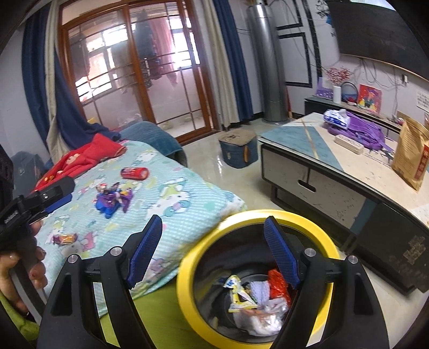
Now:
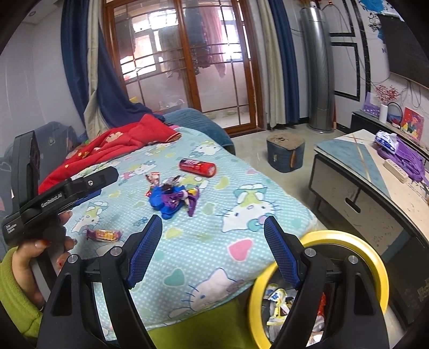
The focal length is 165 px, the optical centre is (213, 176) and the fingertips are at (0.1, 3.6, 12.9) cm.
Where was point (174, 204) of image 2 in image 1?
[111, 204]
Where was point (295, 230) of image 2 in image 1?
[208, 212]
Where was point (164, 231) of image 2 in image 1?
[105, 227]
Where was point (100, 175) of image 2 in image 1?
[54, 186]
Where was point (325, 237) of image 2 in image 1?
[253, 216]
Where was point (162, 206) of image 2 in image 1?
[105, 208]
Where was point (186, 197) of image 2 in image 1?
[119, 197]
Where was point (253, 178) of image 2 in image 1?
[178, 174]
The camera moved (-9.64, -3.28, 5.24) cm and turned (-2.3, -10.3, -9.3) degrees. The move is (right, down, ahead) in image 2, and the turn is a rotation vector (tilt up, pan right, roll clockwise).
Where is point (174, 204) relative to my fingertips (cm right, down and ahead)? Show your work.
Same point in image 1: (111, 204)
Lens distortion: too large to triangulate
Depth ~ 27.9 cm
Right of the camera = (x - centre x) * depth / focal length = (174 - 213) * 27.9 / 165 = -6.6 cm
Down from the camera = (y - centre y) * depth / focal length = (204 - 176) * 27.9 / 165 = 4.7 cm
Offset = (right, down, depth) - fingertips = (-6.6, 4.7, 27.9) - (0.1, 3.6, 12.9) = (-6.7, 1.1, 15.0) cm
Is that point where the fingertips would close? no
